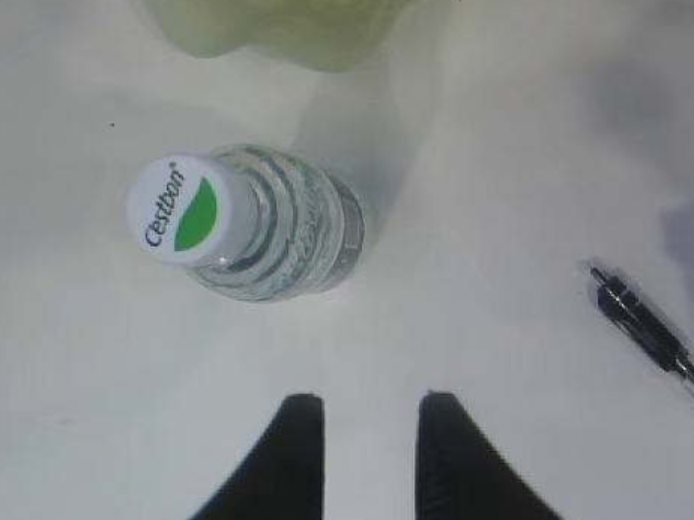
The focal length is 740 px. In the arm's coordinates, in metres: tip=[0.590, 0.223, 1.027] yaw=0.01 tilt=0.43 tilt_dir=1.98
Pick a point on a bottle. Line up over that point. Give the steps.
Bottle: at (259, 224)
Where the gripper would land: (450, 332)
Gap right in the picture ≈ -0.049 m
Gap up in the picture ≈ 0.043 m
Picture right, in the arm's axes = (cos(yaw), sin(yaw)) = (cos(0.01), sin(0.01)) = (1.000, 0.010)
Picture up, in the arm's axes = (-sin(yaw), cos(yaw)) = (-0.010, 1.000)
Move = gap right * picture right + gap up * picture up = -0.049 * (1.000, 0.010) + 0.043 * (-0.010, 1.000) = (-0.049, 0.043) m
Target = tip + move = (0.590, 0.223) + (-0.049, 0.043) = (0.541, 0.266) m
Length of the move = sqrt((-0.049)^2 + 0.043^2) = 0.065 m
Lined up already (within 0.02 m)? 0.065 >= 0.02, so no
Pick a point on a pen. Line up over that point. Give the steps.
Pen: at (619, 304)
Where the gripper would land: (450, 332)
Gap right in the picture ≈ 0.079 m
Gap up in the picture ≈ 0.015 m
Picture right, in the arm's axes = (cos(yaw), sin(yaw)) = (cos(0.01), sin(0.01)) = (1.000, 0.010)
Picture up, in the arm's axes = (-sin(yaw), cos(yaw)) = (-0.010, 1.000)
Move = gap right * picture right + gap up * picture up = 0.079 * (1.000, 0.010) + 0.015 * (-0.010, 1.000) = (0.079, 0.016) m
Target = tip + move = (0.590, 0.223) + (0.079, 0.016) = (0.669, 0.239) m
Length of the move = sqrt(0.079^2 + 0.016^2) = 0.081 m
Lined up already (within 0.02 m)? 0.081 >= 0.02, so no
